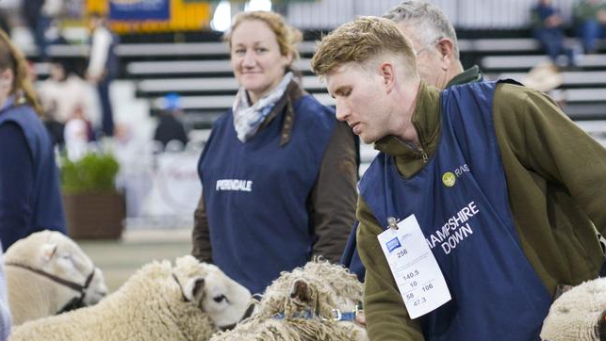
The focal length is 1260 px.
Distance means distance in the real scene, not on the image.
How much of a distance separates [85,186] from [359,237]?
13.1 meters

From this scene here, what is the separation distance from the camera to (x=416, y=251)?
310cm

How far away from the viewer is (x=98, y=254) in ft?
47.0

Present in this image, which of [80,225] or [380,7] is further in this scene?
[380,7]

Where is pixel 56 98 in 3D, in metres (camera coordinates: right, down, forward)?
(-3.78, -1.10, 19.15)

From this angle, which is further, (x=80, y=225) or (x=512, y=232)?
(x=80, y=225)

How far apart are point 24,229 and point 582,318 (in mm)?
2763

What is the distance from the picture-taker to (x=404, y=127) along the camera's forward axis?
3106 mm

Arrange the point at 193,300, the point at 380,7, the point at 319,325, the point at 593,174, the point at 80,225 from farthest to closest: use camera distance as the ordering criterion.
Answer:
1. the point at 380,7
2. the point at 80,225
3. the point at 193,300
4. the point at 319,325
5. the point at 593,174

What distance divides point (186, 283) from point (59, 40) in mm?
19493

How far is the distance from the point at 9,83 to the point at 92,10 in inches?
765

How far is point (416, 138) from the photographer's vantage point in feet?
10.3

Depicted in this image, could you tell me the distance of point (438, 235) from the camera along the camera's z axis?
10.2ft

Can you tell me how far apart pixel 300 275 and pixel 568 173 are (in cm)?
106

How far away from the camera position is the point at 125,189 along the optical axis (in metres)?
17.4

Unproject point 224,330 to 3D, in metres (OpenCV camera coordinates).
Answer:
(-0.28, 0.58, 4.57)

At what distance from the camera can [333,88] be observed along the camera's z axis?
10.1ft

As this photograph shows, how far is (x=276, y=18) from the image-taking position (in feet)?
14.3

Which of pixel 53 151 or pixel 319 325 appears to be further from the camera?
pixel 53 151

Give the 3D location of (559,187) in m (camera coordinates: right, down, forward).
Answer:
(0.64, 0.04, 3.19)

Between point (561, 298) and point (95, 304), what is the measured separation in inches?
97.9

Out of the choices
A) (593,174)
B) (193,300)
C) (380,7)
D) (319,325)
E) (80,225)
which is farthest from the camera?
(380,7)

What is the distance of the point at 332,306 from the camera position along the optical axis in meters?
3.81
